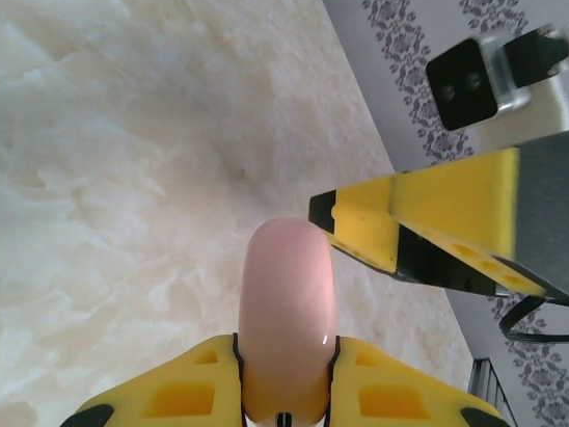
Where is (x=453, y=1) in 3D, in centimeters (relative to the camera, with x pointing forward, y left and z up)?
(62.6, -26.1, 32.7)

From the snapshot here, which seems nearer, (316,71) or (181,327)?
(181,327)

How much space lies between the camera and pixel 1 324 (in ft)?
0.507

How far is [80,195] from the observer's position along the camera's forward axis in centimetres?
19.9

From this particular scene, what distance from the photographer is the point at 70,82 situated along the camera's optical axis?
217 mm

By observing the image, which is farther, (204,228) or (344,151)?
(344,151)

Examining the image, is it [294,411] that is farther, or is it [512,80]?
[512,80]

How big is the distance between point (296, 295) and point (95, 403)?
3.9cm

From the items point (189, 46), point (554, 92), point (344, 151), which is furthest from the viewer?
point (344, 151)

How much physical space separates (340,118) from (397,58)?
0.245 meters

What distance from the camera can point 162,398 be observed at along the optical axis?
0.229 ft

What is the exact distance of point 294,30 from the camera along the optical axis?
501 mm

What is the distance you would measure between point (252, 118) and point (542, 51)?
221mm

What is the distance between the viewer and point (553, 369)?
650mm

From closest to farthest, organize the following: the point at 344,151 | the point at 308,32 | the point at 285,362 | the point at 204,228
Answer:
the point at 285,362, the point at 204,228, the point at 344,151, the point at 308,32

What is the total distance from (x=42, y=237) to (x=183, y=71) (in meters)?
0.170

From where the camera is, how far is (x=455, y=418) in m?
0.061

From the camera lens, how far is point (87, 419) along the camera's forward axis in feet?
0.200

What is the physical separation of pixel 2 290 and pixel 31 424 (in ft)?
0.171

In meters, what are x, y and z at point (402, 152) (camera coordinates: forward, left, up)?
(0.706, -0.204, 0.106)

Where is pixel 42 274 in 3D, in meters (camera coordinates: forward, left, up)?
(0.173, 0.104, -0.026)

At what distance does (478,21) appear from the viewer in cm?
61.5

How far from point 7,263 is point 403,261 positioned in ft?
0.624
